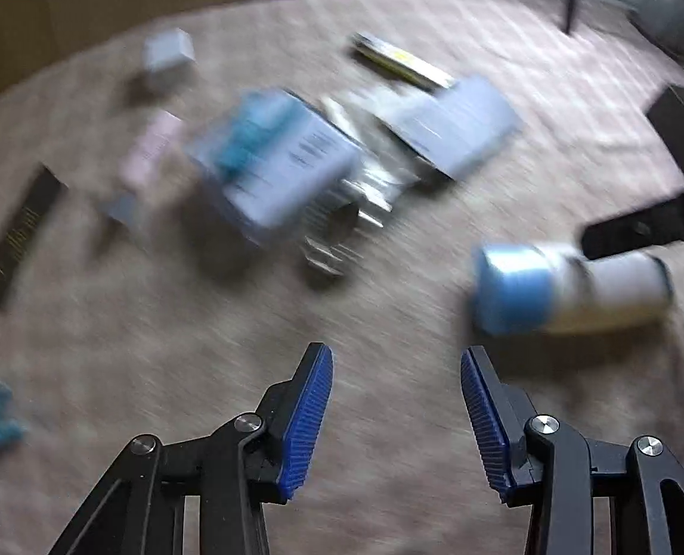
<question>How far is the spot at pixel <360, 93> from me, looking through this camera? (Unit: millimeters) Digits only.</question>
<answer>213</answer>
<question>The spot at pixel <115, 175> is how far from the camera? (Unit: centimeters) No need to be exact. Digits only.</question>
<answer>19</answer>
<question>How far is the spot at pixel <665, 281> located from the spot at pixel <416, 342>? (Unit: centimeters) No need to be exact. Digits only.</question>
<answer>15</answer>
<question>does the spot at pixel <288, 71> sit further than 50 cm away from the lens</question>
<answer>no</answer>
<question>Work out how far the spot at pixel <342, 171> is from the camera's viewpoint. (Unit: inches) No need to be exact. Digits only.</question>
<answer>7</answer>
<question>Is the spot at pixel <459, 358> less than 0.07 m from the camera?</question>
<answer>no</answer>
